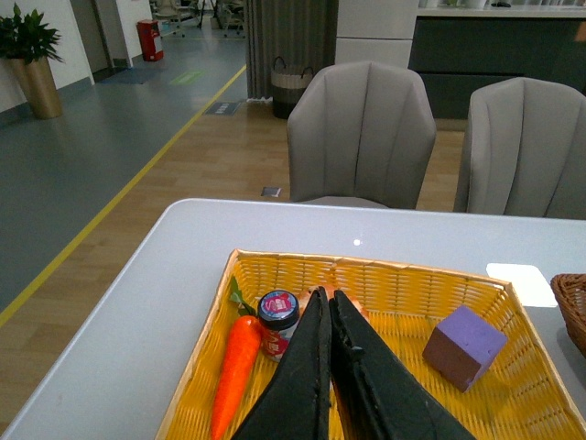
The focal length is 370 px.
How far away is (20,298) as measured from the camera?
1.49 meters

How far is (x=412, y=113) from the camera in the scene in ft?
3.14

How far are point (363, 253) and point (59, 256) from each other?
1629mm

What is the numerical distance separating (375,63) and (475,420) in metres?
0.88

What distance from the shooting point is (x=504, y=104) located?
2.975 feet

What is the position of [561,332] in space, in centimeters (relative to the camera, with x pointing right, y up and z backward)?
(36.2, -14.5, -48.7)

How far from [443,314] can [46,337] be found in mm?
1442

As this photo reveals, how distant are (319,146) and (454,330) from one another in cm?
72.5

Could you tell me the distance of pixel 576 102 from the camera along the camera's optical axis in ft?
2.96

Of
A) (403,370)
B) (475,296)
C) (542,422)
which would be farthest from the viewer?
(475,296)

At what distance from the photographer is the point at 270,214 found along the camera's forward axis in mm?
743

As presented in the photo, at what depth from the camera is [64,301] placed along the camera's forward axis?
1494 millimetres

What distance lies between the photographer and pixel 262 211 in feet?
2.47

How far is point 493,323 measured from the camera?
473 mm

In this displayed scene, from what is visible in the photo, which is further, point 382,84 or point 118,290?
point 382,84

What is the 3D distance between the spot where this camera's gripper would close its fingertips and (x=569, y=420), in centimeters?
37.8

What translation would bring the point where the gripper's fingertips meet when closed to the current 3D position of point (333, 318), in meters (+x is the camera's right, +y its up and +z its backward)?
(0.001, 0.000, 0.017)

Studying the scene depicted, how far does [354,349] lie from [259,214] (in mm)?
679

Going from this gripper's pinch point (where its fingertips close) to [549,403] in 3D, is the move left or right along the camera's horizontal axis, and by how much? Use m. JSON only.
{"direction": "right", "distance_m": 0.248}

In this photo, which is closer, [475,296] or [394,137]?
[475,296]

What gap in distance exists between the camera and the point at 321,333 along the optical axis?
7.8 cm

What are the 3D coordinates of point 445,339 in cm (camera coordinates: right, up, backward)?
(16.8, -12.6, -40.0)

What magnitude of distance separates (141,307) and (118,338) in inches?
2.29

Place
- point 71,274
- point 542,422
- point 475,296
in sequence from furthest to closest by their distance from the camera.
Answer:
point 71,274, point 475,296, point 542,422

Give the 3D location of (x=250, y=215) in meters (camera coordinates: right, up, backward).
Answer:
(-0.085, 0.018, -0.740)

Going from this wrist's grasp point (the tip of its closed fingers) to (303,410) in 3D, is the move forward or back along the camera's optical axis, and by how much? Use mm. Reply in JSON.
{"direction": "back", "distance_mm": 42}

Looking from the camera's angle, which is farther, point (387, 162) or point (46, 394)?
point (387, 162)
